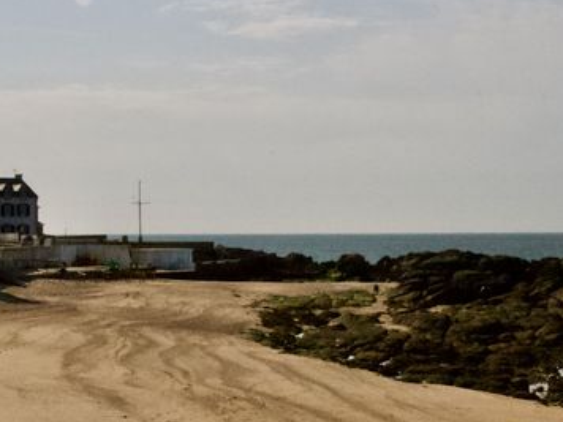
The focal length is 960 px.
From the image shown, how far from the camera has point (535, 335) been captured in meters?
32.9

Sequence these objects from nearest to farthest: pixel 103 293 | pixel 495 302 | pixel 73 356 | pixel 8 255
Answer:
1. pixel 73 356
2. pixel 495 302
3. pixel 103 293
4. pixel 8 255

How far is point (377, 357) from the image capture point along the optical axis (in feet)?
98.0

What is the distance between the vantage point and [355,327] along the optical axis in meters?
36.6

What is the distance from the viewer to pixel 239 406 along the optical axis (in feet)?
72.9

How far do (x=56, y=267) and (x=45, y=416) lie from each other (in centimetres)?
4412

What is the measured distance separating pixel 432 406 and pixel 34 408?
29.9 feet

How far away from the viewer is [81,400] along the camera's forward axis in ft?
73.8

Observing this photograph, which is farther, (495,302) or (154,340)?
(495,302)

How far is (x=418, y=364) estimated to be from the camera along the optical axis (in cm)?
2869

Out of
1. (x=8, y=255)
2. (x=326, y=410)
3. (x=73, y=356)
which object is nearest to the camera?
(x=326, y=410)

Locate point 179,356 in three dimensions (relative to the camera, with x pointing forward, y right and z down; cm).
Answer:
(2954, -309, 443)

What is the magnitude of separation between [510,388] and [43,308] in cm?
2314

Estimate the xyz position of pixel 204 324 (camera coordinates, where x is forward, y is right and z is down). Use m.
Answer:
(37.81, -2.98, 4.44)

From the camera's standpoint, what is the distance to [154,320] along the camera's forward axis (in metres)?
39.0

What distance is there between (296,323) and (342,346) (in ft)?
23.0

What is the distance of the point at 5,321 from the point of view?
36881mm

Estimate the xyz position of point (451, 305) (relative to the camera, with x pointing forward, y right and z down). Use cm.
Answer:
(4321, 771, 431)

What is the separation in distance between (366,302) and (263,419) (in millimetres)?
25877

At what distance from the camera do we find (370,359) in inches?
1169

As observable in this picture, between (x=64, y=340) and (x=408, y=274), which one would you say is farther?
(x=408, y=274)

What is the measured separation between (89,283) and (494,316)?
84.1ft

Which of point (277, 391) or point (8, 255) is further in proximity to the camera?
point (8, 255)
